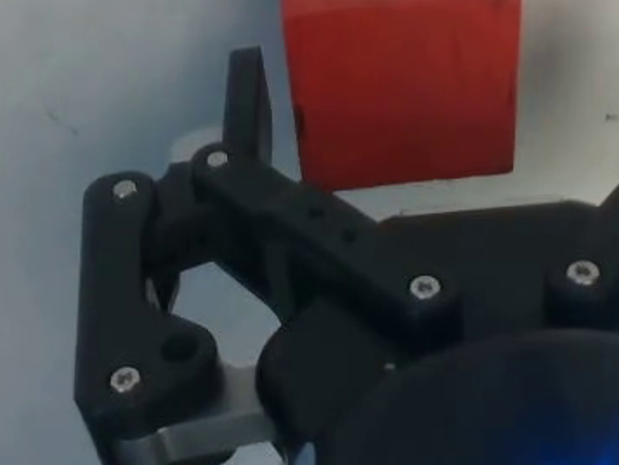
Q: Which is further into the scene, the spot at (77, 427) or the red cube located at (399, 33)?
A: the spot at (77, 427)
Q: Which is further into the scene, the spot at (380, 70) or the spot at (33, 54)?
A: the spot at (33, 54)
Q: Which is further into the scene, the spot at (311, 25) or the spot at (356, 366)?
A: the spot at (311, 25)
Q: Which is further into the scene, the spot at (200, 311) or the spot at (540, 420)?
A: the spot at (200, 311)
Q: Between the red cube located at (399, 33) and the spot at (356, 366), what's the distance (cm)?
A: around 9.3 centimeters
